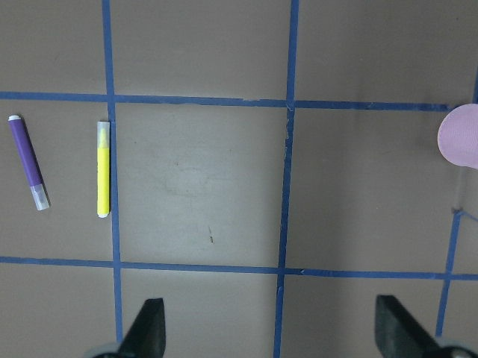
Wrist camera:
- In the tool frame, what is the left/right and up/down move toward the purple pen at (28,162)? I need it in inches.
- 12.0 inches left; 1.9 inches up.
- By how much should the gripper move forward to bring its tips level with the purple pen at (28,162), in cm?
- 32.0 centimeters forward.
